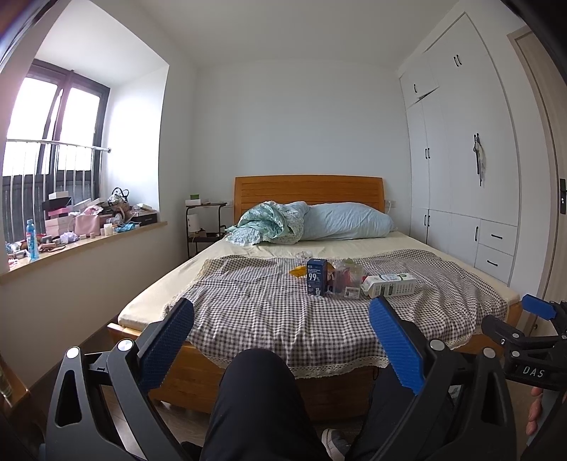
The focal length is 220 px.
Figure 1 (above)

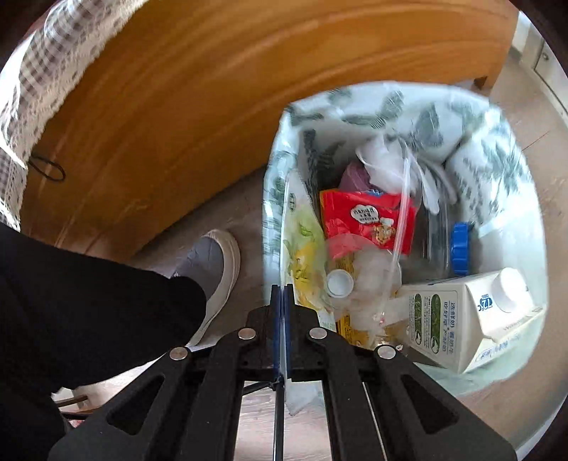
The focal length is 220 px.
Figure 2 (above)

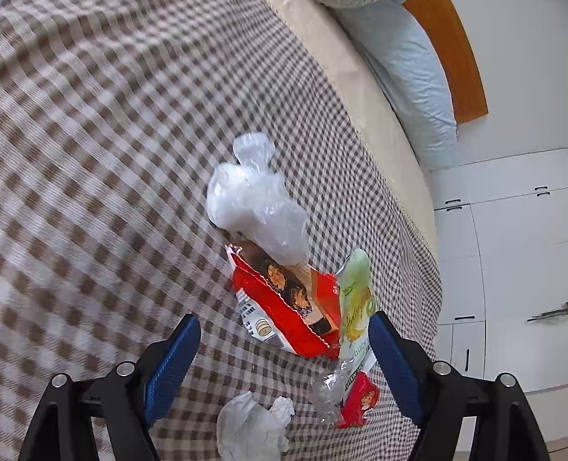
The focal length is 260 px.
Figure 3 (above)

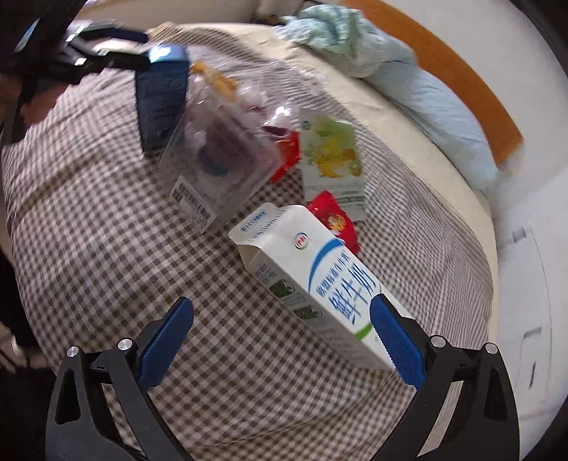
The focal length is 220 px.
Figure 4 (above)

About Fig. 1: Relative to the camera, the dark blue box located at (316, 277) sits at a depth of 76 cm.
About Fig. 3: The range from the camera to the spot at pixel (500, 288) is 105 cm.
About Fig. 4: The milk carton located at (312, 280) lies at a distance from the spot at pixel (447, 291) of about 38 cm.
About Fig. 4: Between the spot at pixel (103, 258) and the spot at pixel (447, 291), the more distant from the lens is the spot at pixel (447, 291).
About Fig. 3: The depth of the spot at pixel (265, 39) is 25 cm.
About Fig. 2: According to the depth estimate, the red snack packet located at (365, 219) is 20 cm from the camera.
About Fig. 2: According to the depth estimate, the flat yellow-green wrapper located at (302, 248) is 17 cm from the camera.
